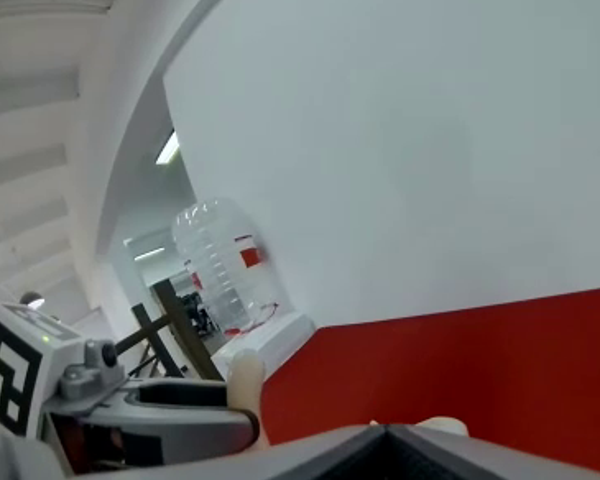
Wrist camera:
Could you estimate how far the spot at pixel (285, 207) is from the camera (centimeters)? Format: JSON
Answer:
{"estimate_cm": 83.8}
How far does the camera sit from the spot at pixel (383, 217) (centimeters)? Format: JSON
Answer:
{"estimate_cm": 64.0}
What's the range from the camera to the spot at pixel (198, 166) (centimeters)? Format: JSON
Answer:
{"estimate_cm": 108.8}
What distance separates the spot at pixel (390, 138) from the camera (centimeters)? Format: JSON
Answer:
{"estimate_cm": 58.8}
